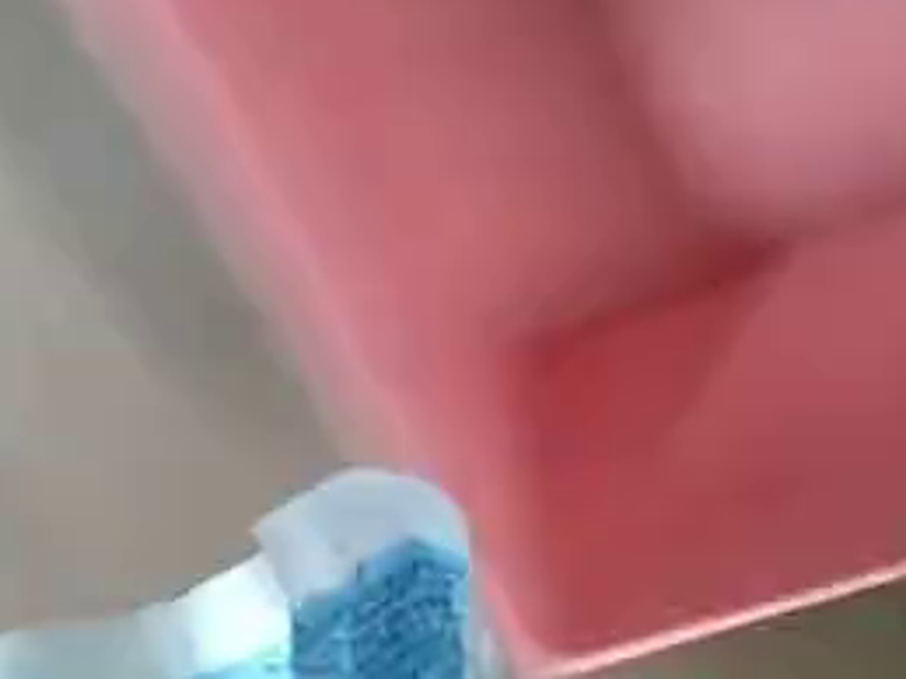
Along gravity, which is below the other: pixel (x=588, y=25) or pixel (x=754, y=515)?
Pixel (x=588, y=25)
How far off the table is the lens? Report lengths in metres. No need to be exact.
About 0.28 meters
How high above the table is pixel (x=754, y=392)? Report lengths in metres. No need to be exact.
About 0.05 meters
